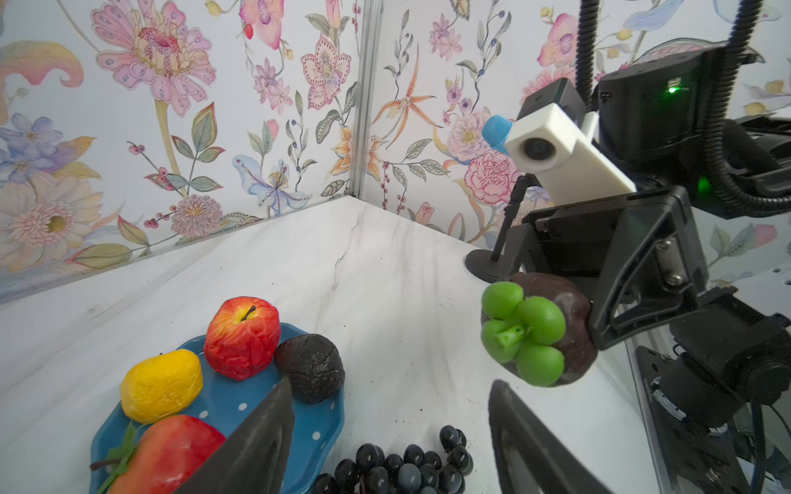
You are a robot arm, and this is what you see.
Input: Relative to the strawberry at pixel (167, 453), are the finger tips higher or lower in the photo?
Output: In the photo, the finger tips appear higher than the strawberry at pixel (167, 453).
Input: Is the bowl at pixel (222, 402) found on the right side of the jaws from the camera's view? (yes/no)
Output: no
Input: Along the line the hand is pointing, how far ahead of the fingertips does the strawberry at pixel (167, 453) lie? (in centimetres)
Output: Approx. 4.3 centimetres.
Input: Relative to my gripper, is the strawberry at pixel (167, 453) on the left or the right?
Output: Confirmed: left.
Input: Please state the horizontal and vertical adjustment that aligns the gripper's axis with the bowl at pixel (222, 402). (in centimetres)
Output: Move 16.3 centimetres left and 16.3 centimetres down.
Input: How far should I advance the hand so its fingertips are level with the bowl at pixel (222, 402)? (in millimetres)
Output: Roughly 110 millimetres ahead of the tips.
